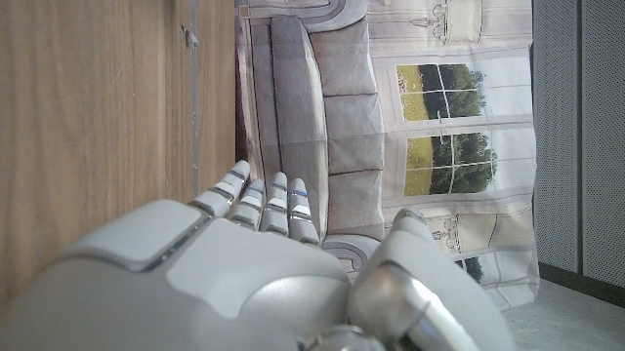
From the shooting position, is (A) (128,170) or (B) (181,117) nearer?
(A) (128,170)

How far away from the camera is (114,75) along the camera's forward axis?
15.3 cm

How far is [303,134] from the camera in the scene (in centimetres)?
54.9

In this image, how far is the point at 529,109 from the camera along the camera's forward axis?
2.045 ft

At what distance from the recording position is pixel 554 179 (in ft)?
3.80

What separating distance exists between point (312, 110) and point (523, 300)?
83.3 cm

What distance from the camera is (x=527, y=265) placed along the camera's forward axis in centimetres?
68.4

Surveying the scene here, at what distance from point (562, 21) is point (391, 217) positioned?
133.0 centimetres

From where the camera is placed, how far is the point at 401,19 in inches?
23.38

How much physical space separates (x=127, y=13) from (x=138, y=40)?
1.8 cm

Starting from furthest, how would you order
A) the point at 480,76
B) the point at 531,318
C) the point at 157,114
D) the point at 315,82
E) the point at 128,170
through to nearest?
the point at 531,318, the point at 480,76, the point at 315,82, the point at 157,114, the point at 128,170

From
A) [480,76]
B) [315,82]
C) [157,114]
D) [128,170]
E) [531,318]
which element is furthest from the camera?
[531,318]

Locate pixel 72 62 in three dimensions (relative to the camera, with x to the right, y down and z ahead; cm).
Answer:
(-13.6, -6.3, 12.2)

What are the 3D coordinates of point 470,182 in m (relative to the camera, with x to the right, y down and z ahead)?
(0.429, 0.000, 0.601)

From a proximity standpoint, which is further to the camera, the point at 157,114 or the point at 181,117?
the point at 181,117

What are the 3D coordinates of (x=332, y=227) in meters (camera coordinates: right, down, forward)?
(0.047, 0.112, 0.586)

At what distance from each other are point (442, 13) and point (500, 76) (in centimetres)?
23.4

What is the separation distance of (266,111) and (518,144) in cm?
71.4

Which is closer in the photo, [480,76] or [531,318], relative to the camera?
[480,76]

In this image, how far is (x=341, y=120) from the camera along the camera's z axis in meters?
0.55

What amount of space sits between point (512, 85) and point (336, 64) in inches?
20.09

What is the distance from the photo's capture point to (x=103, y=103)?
0.14m

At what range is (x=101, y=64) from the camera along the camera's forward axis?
14.2 centimetres
